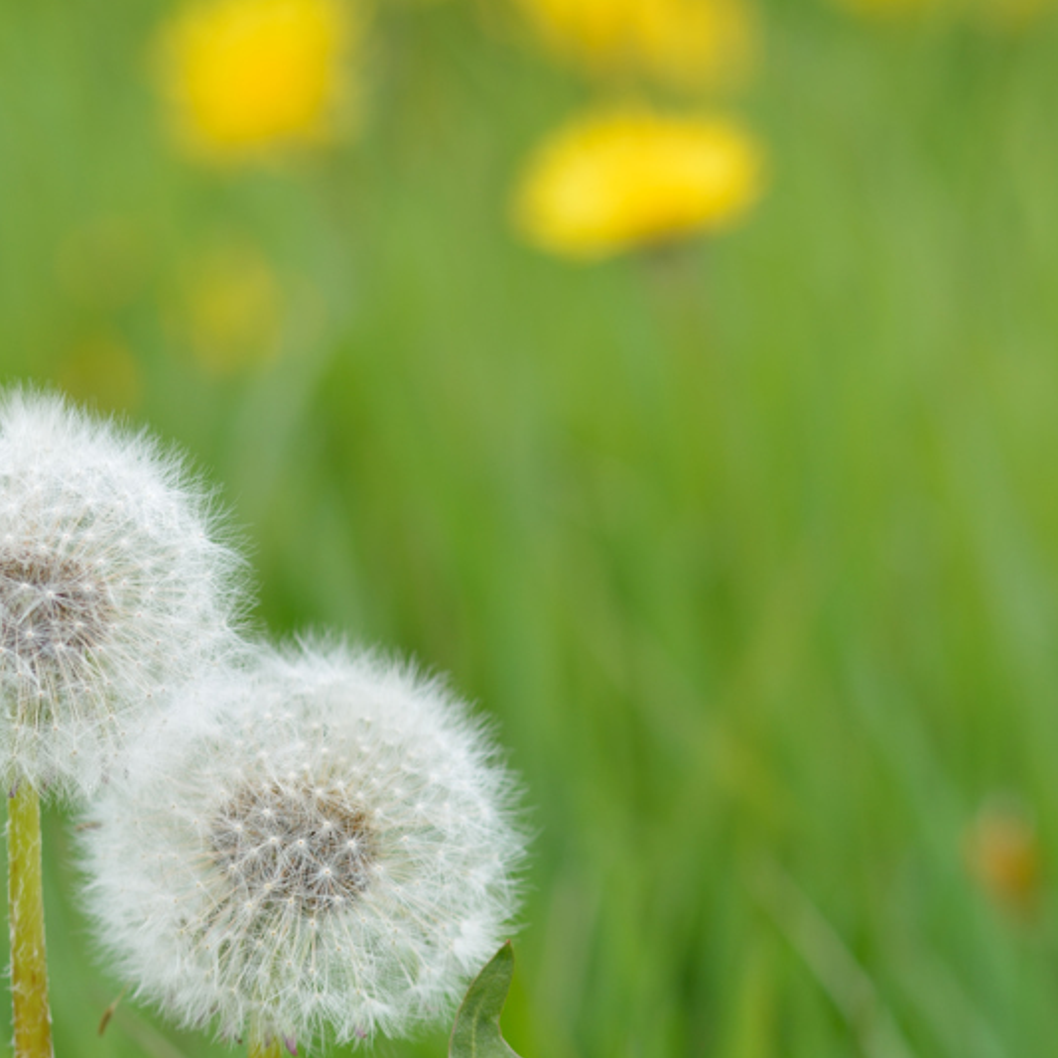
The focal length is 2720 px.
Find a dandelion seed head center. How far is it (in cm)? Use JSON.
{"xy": [26, 600], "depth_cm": 24.1}
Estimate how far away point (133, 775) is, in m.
0.245
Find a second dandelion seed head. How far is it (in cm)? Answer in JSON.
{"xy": [304, 852], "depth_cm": 24.4}
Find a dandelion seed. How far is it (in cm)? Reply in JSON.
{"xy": [12, 592], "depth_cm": 24.0}
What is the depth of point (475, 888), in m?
0.255
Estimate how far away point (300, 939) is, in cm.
24.2
